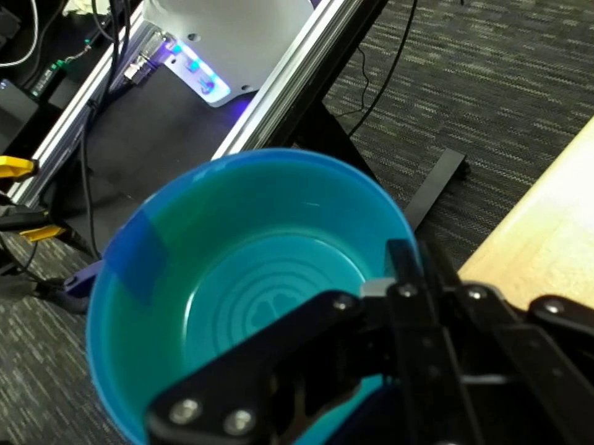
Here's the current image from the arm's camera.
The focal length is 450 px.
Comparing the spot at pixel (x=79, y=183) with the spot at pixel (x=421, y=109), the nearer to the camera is the spot at pixel (x=79, y=183).
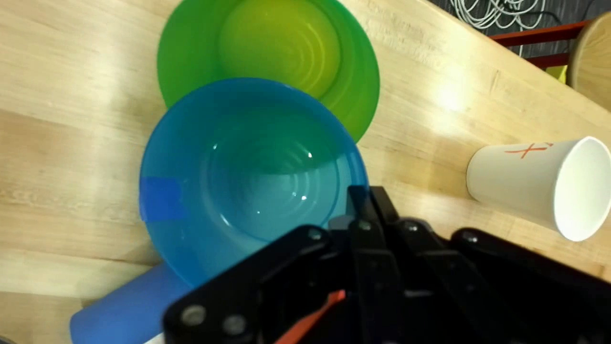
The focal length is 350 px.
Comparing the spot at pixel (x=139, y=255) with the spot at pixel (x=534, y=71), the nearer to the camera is the spot at pixel (x=139, y=255).
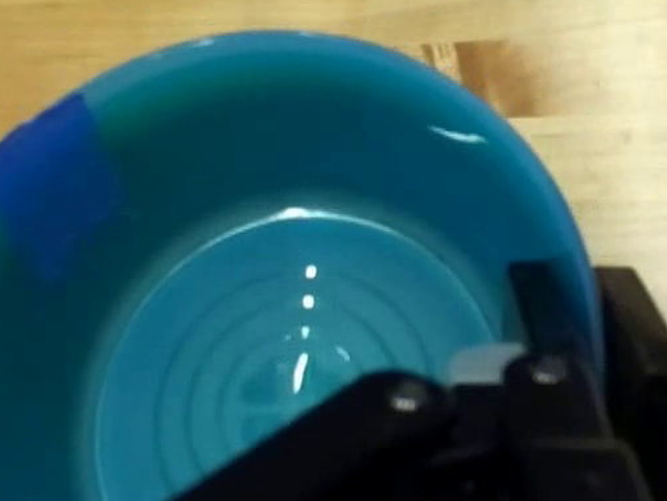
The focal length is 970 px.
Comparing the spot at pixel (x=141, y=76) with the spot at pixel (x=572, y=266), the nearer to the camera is the spot at pixel (x=572, y=266).
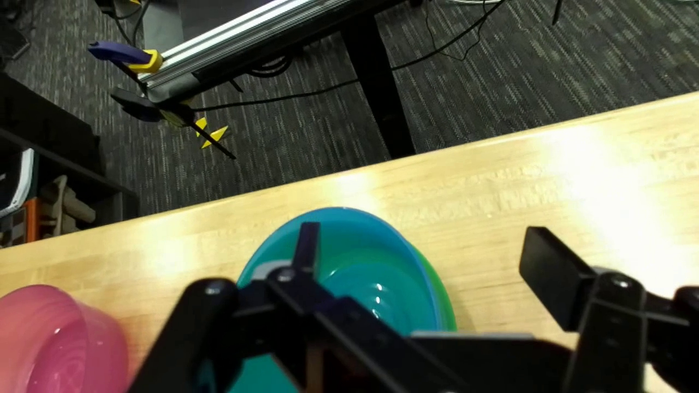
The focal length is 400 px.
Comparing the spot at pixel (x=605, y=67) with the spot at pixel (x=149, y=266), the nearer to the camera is the spot at pixel (x=149, y=266).
